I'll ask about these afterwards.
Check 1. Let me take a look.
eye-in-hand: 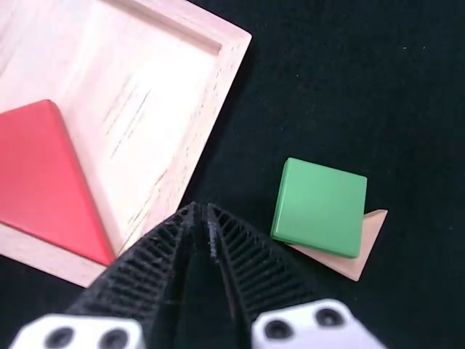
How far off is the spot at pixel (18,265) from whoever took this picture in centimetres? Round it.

13 centimeters

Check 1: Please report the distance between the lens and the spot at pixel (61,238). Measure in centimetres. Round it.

13 centimeters

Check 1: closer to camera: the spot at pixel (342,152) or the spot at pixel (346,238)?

The spot at pixel (346,238)

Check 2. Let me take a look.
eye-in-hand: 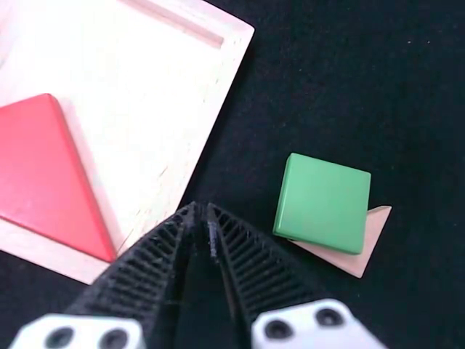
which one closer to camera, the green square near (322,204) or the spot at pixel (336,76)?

The green square near (322,204)

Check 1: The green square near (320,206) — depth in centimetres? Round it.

13 centimeters

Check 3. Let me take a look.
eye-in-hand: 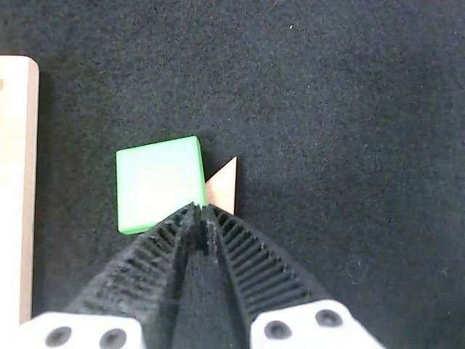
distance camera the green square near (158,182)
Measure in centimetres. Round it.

13 centimeters

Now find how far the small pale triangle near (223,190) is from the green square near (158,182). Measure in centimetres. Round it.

3 centimeters

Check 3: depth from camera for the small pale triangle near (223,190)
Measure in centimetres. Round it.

14 centimeters

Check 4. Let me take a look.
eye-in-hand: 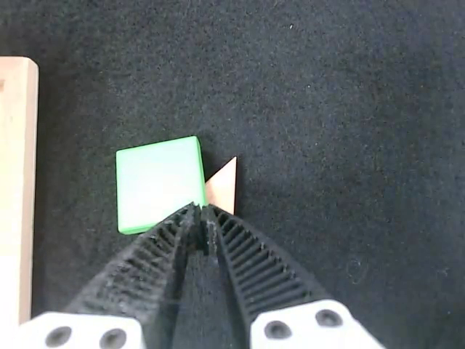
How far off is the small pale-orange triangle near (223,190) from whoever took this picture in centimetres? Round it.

14 centimeters

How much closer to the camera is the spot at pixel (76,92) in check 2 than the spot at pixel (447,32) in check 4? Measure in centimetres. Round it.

3 centimeters

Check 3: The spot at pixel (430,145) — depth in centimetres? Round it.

16 centimeters

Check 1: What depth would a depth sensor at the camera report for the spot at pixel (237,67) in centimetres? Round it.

14 centimeters

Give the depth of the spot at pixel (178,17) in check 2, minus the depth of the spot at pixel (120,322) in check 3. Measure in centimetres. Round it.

7 centimeters

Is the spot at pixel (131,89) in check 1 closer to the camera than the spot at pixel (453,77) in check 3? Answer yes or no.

Yes

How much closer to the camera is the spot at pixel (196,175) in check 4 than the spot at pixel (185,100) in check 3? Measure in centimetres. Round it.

2 centimeters

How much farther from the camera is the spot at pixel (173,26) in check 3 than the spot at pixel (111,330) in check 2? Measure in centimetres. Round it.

8 centimeters

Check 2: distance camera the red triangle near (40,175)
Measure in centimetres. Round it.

13 centimeters

